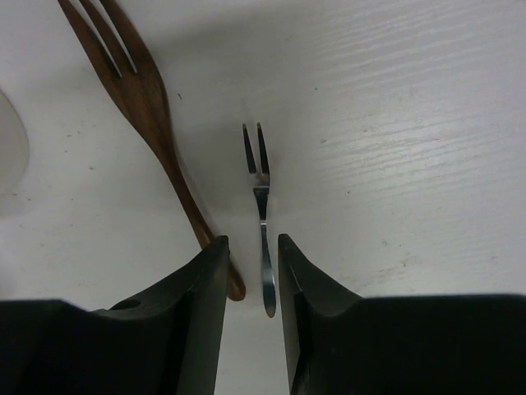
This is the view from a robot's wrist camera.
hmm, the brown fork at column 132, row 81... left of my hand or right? left
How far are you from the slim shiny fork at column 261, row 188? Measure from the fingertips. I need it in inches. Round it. 1
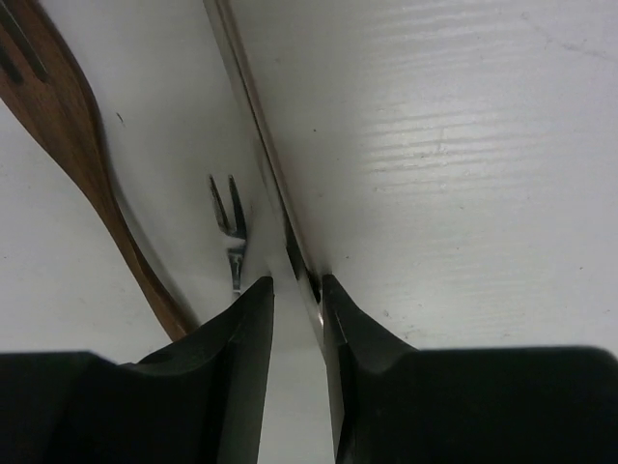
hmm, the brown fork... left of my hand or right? left
